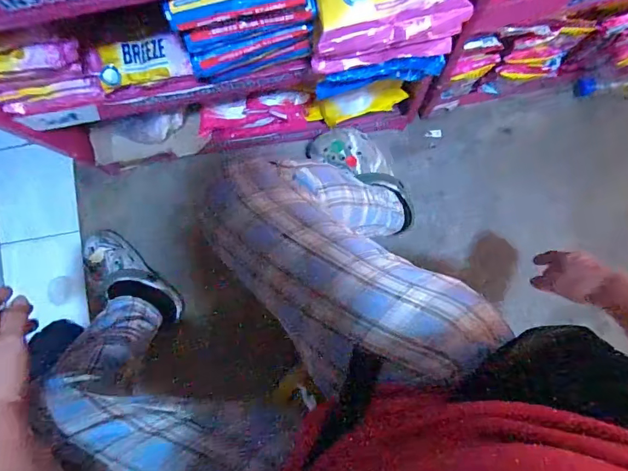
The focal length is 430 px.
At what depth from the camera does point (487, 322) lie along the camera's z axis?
0.396m

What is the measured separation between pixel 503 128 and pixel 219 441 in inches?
27.71

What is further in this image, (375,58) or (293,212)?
(375,58)

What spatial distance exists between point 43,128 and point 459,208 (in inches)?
28.07

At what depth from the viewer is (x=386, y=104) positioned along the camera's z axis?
0.739 m

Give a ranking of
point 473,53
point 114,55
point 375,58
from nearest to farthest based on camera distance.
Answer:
1. point 375,58
2. point 114,55
3. point 473,53

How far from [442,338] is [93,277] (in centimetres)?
67.2

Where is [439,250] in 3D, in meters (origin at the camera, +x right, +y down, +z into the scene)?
(0.232, 0.028, 0.794)

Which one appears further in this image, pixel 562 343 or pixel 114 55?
pixel 114 55

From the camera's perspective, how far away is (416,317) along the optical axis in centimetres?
38.5

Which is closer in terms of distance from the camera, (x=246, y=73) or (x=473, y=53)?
(x=246, y=73)

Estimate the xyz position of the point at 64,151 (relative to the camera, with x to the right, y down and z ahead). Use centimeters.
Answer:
(-42.5, -14.3, 73.3)

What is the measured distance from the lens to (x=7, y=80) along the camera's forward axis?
52.9 centimetres

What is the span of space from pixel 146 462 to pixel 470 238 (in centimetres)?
63.6

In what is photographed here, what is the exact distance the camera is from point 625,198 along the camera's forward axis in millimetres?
785

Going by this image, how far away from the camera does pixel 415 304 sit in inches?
15.40

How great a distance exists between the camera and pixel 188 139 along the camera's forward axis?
0.823 meters

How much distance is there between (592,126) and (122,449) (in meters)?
0.888

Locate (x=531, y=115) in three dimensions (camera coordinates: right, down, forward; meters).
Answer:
(0.400, -0.220, 0.792)

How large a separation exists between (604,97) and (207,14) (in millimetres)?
728

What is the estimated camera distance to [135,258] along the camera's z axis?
0.833 metres

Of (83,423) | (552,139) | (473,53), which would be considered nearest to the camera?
(83,423)

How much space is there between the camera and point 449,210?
0.802 metres
